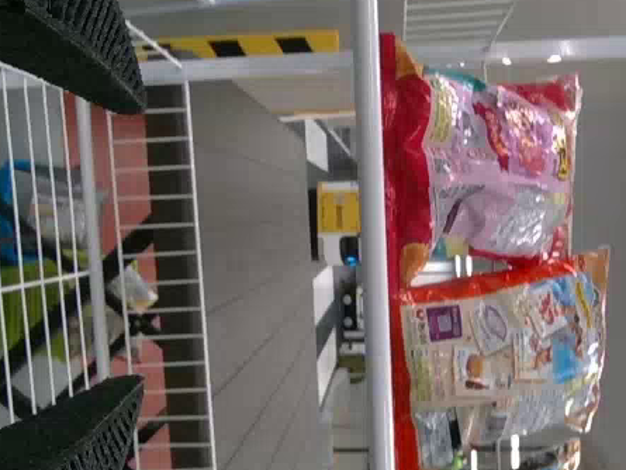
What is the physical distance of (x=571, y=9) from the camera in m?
1.401

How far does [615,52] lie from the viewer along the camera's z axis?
46.4 cm

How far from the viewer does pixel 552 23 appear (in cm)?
141.2

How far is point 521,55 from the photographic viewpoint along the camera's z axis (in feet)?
1.566

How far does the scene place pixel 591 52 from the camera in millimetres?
466

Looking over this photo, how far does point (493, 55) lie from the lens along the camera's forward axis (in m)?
0.478

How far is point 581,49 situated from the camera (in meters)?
0.467
